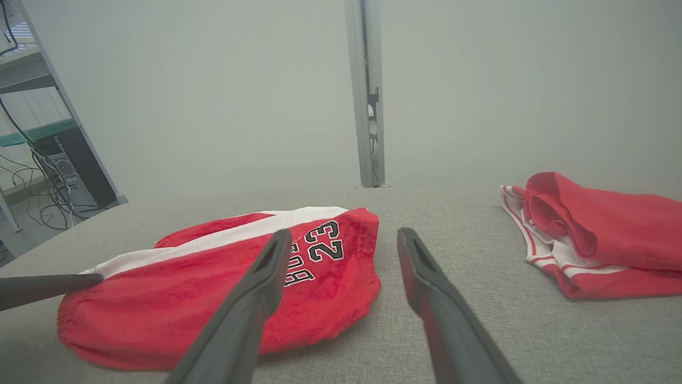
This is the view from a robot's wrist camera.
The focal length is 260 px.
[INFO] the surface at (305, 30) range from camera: 61.7cm
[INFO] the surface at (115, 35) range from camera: 70.3cm
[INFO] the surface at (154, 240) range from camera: 36.8cm
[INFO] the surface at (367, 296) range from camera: 20.5cm
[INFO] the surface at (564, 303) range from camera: 20.6cm
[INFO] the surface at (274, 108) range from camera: 72.5cm
